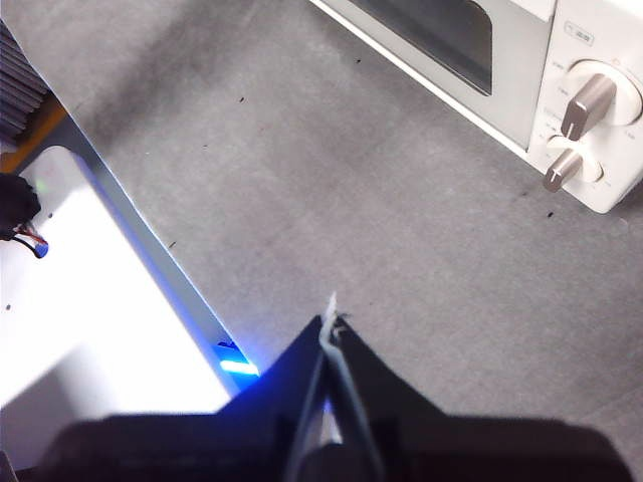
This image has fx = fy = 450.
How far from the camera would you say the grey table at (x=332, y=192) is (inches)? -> 16 inches
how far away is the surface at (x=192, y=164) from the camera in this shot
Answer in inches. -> 18 inches
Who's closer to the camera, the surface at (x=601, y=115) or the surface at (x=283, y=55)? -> The surface at (x=601, y=115)
